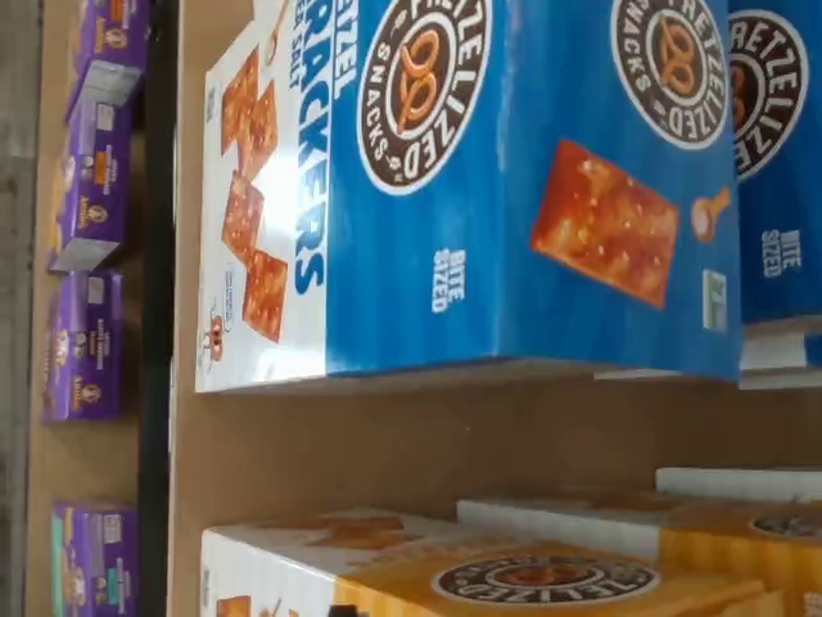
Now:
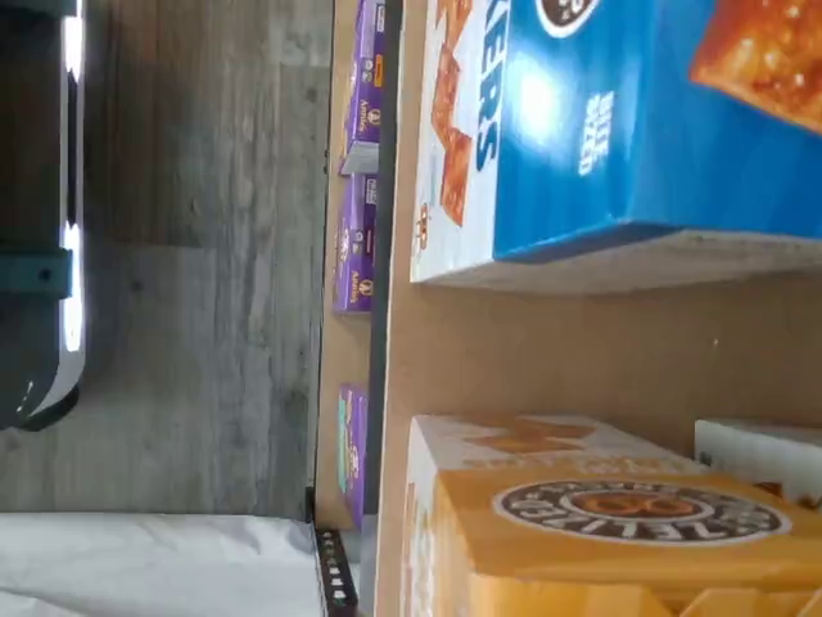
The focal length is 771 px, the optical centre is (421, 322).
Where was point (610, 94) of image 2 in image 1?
[461, 251]
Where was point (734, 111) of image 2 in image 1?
[560, 271]
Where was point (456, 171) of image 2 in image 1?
[266, 291]
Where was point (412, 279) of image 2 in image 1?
[199, 389]
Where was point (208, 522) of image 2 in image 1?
out of view
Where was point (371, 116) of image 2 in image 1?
[93, 212]
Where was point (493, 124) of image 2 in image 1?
[317, 254]
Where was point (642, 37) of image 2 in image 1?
[490, 213]
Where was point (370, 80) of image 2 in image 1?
[90, 176]
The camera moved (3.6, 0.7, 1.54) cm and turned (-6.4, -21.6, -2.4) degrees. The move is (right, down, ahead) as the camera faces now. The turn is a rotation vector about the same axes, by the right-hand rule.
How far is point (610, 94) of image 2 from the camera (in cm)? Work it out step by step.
Same point in image 1: (461, 251)
Lens distortion: small
Corrected for the turn = (461, 251) rotated by (6.4, 21.6, 2.4) degrees = (783, 159)
Shift in x = 783 - 610 = 173 px
Pixels from centre = 783 - 421 = 362 px
Depth = (focal length * move right - pixels from centre * move ahead) / shift = (771 * 3.6 - 362 * 1.54) / 173 = (2775.6 - 557.48) / 173 = 2218.12 / 173 = 12.8 cm
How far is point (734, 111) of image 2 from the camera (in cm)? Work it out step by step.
Same point in image 1: (560, 271)
Lens distortion: small
Corrected for the turn = (560, 271) rotated by (6.4, 21.6, 2.4) degrees = (909, 181)
Shift in x = 909 - 734 = 175 px
Pixels from centre = 909 - 421 = 488 px
Depth = (focal length * move right - pixels from centre * move ahead) / shift = (771 * 3.6 - 488 * 1.54) / 175 = (2775.6 - 751.52) / 175 = 2024.08 / 175 = 11.6 cm
